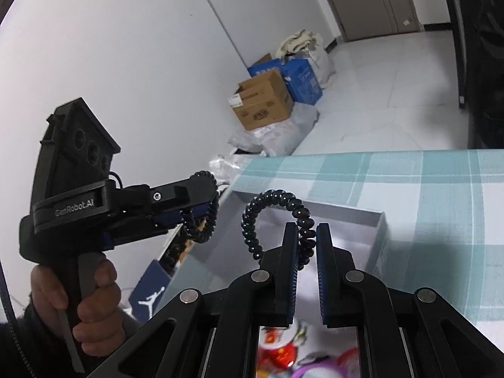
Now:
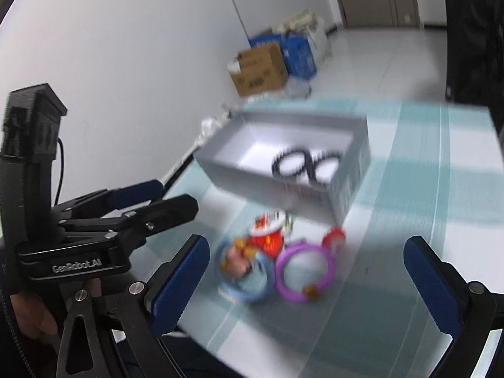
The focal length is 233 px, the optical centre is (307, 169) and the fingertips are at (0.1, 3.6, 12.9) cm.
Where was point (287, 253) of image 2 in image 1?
[301, 370]
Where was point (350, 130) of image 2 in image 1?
[370, 226]
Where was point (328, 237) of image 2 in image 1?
[343, 357]
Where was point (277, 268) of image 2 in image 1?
out of view
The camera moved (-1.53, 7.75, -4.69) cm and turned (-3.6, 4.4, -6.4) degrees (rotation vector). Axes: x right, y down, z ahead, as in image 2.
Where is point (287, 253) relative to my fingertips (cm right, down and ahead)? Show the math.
Same point in image 1: (301, 370)
Lens distortion: too large to triangulate
Depth ≈ 19.0 cm
Right of the camera ≈ -1.8 cm
Down from the camera ≈ 7.2 cm
From the fingertips = (right, down, depth) - fingertips = (-1.8, 7.2, 19.0) - (0.1, 3.6, 12.9) = (-1.9, 3.6, 6.1) cm
Between the fingers? no
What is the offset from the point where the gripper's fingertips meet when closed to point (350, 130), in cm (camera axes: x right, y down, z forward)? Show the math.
Same point in image 1: (370, 226)
Lens distortion: small
With the camera's turn undone = (370, 226) rotated by (3.6, -4.4, 6.4) degrees = (345, 215)
Disparity in y = 215 - 130 = 85 px
Pixels from centre = 215 - 169 = 46 px
Depth = (focal length × move down - pixels from centre × move ahead) / disparity = (233 × 7.75 - 46 × (-4.69)) / 85 = (1805.75 - (-215.74)) / 85 = 2021.49 / 85 = 23.8 cm
Right of the camera = (x - centre x) × depth / focal length = (350 - 307) × 23.8 / 233 = 4.4 cm
Down from the camera = (y - centre y) × depth / focal length = (130 - 169) × 23.8 / 233 = -4.0 cm
From the fingertips = (right, down, depth) - fingertips = (4.4, -4.0, 23.8) - (0.1, 3.6, 12.9) = (4.3, -7.6, 10.9) cm
Between the fingers? no
